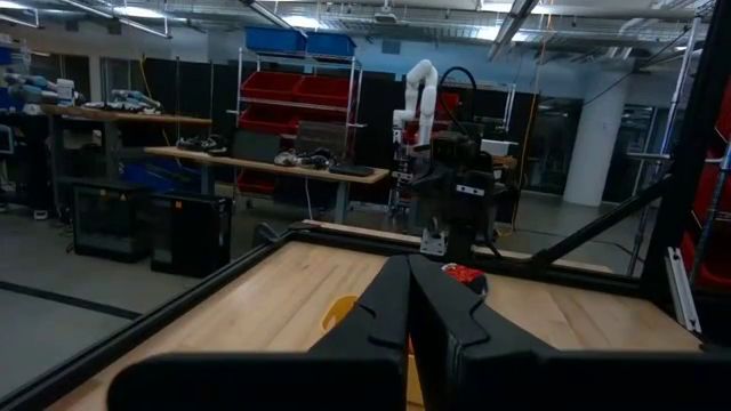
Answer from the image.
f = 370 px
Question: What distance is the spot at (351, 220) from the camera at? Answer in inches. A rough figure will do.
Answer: 140 inches

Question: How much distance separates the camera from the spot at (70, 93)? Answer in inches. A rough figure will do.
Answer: 128 inches

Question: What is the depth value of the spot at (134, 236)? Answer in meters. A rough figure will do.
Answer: 2.54 meters

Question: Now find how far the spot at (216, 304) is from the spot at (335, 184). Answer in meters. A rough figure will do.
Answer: 2.51 meters

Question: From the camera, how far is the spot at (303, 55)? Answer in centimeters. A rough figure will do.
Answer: 377 centimeters

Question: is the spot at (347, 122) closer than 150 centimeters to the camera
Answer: no

